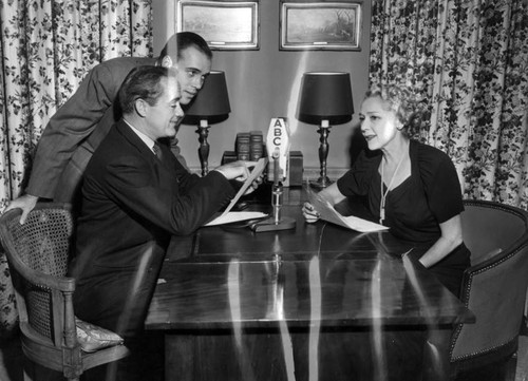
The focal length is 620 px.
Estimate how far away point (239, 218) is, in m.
2.74
